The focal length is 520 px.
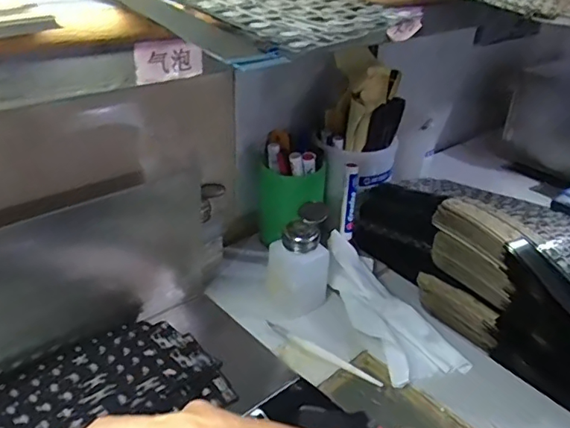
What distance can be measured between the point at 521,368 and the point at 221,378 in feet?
1.001

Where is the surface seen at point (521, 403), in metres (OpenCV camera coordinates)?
(0.236, 0.189, 0.511)

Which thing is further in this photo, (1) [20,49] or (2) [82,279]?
(2) [82,279]

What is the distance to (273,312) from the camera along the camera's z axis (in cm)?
59.9

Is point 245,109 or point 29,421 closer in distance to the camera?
point 29,421

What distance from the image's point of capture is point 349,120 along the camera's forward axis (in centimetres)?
67.4

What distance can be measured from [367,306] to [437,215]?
13.3cm

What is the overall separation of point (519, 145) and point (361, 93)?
0.598m

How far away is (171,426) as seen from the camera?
0.846 ft

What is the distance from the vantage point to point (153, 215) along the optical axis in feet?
1.866

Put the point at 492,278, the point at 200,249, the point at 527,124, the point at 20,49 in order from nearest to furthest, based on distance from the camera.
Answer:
the point at 20,49, the point at 492,278, the point at 200,249, the point at 527,124

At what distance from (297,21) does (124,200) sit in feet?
1.186

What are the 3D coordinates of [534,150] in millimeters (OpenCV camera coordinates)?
(532, -134, 1086)

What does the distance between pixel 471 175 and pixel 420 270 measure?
45.4cm

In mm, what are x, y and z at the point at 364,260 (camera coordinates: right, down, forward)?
(102, 59, 657)

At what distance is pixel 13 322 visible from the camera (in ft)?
1.704

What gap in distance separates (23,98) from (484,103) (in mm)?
1036

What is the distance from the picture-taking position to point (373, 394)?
51.1 centimetres

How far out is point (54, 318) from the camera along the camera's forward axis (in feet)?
1.768

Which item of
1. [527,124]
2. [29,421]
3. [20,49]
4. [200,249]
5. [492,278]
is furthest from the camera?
[527,124]

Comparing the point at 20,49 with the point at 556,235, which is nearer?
the point at 20,49

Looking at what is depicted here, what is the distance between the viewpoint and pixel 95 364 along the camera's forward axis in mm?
505

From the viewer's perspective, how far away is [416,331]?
571 mm
